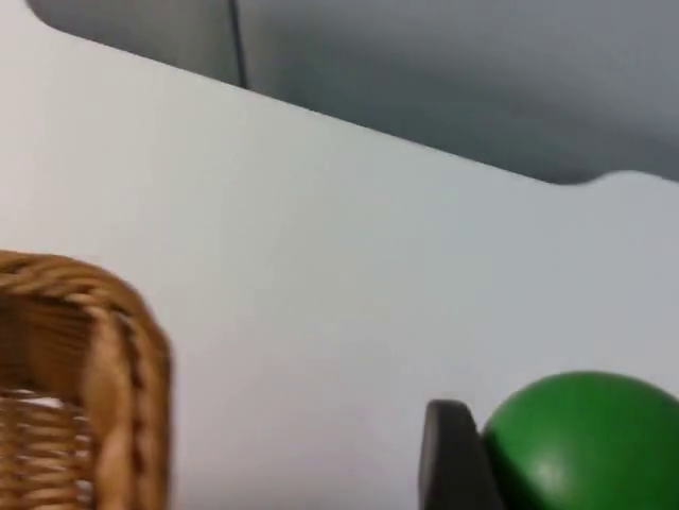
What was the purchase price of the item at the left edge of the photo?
The photo cannot tell that.

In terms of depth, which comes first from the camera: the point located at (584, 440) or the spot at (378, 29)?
the point located at (584, 440)

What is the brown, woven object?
A wicker basket.

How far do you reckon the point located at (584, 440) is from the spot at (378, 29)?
13.9 inches

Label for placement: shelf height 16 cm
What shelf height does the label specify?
16 cm.

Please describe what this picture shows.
The picture shows a white surface with a woven basket at the left, a rounded green object beside a dark gripper finger at the lower right, and a grey panel in the background.

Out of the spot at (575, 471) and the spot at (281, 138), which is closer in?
the spot at (575, 471)

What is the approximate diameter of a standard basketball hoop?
About 46 centimetres.

